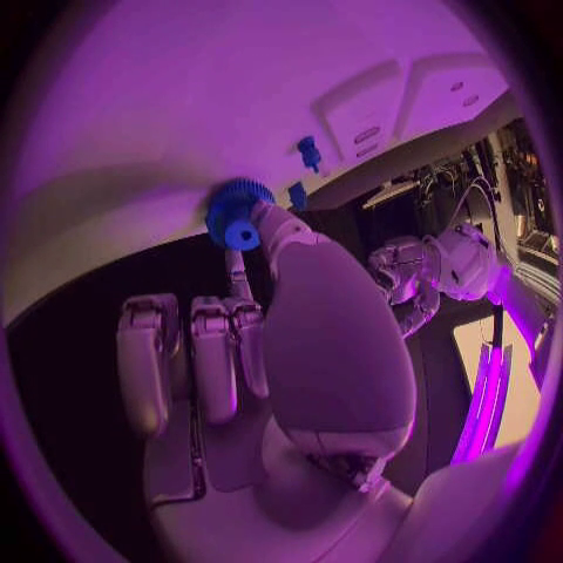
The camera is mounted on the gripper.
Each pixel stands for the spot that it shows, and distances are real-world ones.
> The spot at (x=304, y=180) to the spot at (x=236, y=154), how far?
11.9 cm
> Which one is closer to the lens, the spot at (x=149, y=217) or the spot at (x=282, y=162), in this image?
The spot at (x=149, y=217)
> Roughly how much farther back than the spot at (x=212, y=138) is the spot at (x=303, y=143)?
3.5 cm
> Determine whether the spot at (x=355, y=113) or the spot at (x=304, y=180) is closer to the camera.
The spot at (x=355, y=113)
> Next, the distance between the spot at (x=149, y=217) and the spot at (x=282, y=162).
11.1 cm
